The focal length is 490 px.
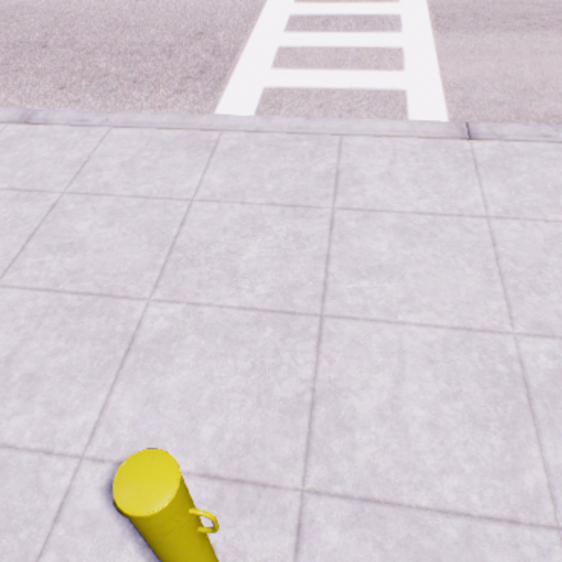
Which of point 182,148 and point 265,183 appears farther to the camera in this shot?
point 182,148

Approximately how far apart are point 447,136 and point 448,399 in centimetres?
311

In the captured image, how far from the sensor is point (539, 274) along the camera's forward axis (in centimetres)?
375

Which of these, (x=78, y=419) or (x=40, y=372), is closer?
(x=78, y=419)

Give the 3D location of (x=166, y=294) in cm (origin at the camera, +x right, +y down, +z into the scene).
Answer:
(-88, 11, 369)

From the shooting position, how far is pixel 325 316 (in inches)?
138

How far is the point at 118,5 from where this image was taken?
934 cm

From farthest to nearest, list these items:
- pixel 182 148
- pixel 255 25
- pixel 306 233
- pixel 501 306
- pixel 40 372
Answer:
pixel 255 25
pixel 182 148
pixel 306 233
pixel 501 306
pixel 40 372

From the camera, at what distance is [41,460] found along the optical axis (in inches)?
110

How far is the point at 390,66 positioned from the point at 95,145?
4.26 m

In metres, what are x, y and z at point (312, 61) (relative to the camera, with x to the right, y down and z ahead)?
(0.45, -3.20, 7.19)

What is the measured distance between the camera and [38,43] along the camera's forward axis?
26.6 ft

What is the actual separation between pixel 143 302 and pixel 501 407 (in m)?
2.53

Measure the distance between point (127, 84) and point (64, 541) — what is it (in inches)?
242

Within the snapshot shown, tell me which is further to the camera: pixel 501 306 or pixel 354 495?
pixel 501 306

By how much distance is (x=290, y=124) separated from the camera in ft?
17.6

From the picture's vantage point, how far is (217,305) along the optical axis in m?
3.61

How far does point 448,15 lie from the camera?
8.24m

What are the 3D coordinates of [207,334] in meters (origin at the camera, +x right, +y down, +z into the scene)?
(-0.53, 0.38, 3.42)

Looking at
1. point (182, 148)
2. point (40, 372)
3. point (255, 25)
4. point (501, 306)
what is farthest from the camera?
point (255, 25)

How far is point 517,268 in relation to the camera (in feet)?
12.5

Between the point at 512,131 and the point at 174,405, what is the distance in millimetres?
4346

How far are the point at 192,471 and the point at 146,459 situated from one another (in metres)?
1.29
